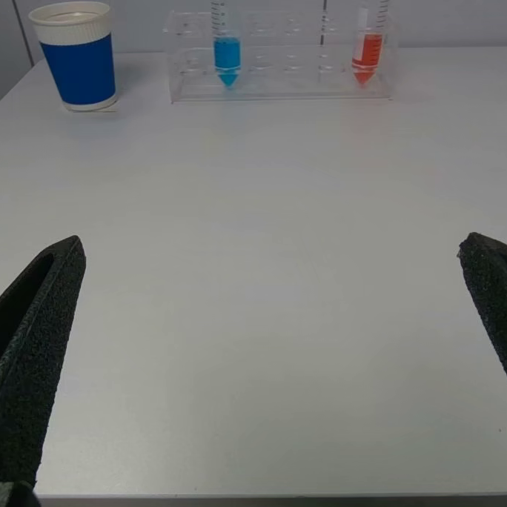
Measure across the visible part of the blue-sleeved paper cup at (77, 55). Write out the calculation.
Real size ~ 6.3 cm
Endpoints: (47, 58), (112, 53)
Size in the image = sqrt((112 - 47)**2 + (58 - 53)**2) = 65 px
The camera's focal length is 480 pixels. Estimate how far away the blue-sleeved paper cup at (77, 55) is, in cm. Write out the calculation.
Depth = focal length * real size / size in the image = 480 * 6.3 / 65 = 46.5 cm
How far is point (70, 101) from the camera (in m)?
0.500
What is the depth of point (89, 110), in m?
0.506
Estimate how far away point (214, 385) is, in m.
0.246
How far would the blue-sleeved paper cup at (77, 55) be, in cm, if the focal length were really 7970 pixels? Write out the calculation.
Depth = focal length * real size / size in the image = 7970 * 6.3 / 65 = 772.5 cm
